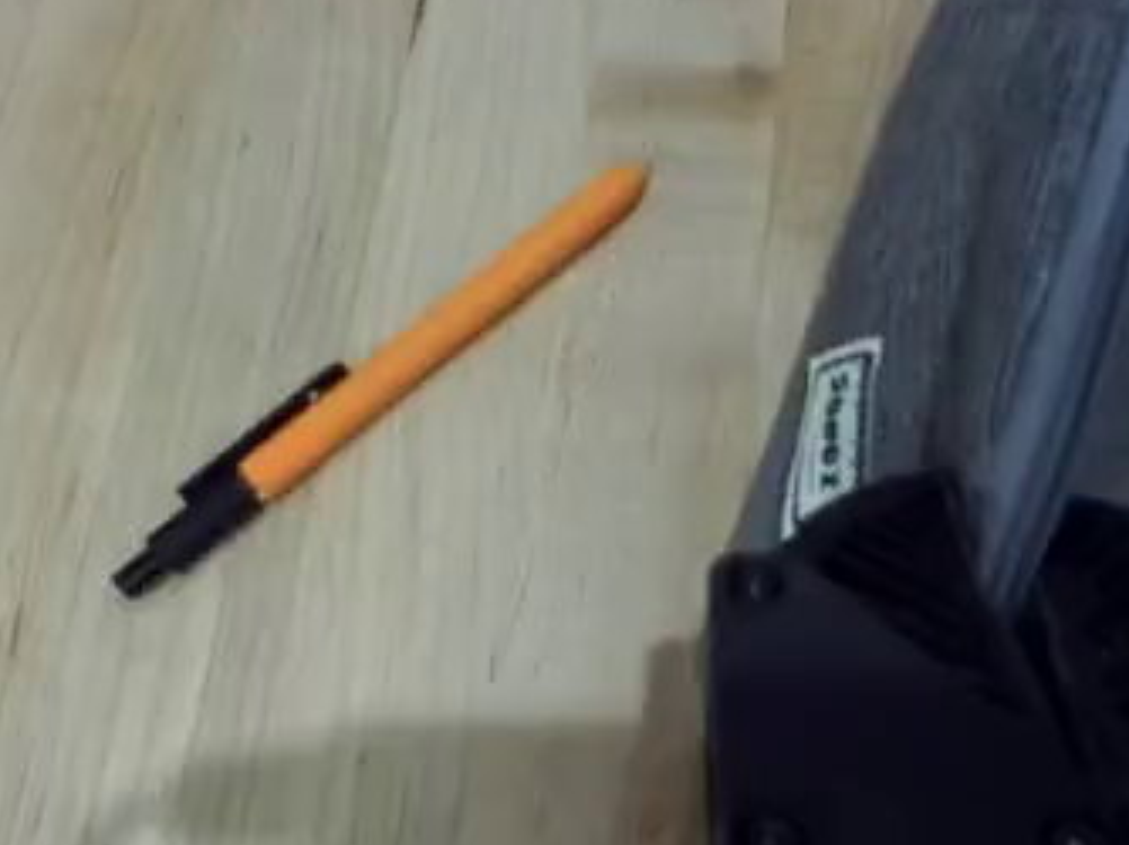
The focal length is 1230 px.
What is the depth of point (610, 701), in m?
0.255
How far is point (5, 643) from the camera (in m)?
0.254
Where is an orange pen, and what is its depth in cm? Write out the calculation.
Location: (346, 397)
Endpoints: (115, 584), (637, 166)
Span in pixels = √((637 - 115)² + (584 - 166)²) = 669 px
Real span ≈ 14.5 cm
Distance = focal length × real span / span in pixels = 1230 × 14.5 / 669 = 26.7 cm
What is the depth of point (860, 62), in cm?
30.7
